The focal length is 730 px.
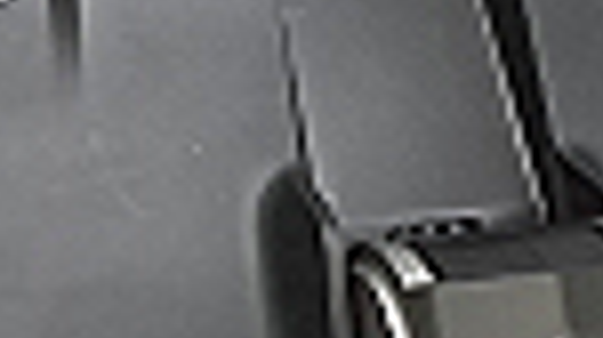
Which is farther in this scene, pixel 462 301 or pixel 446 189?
pixel 446 189

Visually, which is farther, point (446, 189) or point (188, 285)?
point (446, 189)

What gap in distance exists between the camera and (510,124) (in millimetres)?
546

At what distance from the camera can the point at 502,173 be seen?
0.53m

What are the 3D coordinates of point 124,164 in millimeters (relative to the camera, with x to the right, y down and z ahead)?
(-100, -2, 423)

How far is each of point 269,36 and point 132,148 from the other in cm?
11.3

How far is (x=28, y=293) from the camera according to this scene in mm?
395

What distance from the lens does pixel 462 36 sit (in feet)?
1.84

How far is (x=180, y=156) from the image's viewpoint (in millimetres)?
432

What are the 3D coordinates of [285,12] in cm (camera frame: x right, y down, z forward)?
(-1.1, -11.2, 52.3)

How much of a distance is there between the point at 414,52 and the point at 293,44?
0.312 ft

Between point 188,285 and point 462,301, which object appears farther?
point 188,285

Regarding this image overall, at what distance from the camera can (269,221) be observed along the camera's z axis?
1.403 ft

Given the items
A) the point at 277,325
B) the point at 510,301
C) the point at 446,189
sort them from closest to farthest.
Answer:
the point at 510,301, the point at 277,325, the point at 446,189

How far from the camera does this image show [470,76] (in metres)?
0.55

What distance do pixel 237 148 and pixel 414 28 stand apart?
19.3 centimetres

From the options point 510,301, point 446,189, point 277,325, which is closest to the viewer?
point 510,301

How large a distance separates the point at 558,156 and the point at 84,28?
1.089ft

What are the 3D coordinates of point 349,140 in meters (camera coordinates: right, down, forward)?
(0.034, -0.019, 0.503)

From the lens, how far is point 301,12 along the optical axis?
52.8 cm

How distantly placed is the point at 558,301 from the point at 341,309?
13.6 cm

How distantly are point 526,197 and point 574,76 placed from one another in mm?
100

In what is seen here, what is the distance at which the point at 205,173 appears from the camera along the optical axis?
43.2 cm
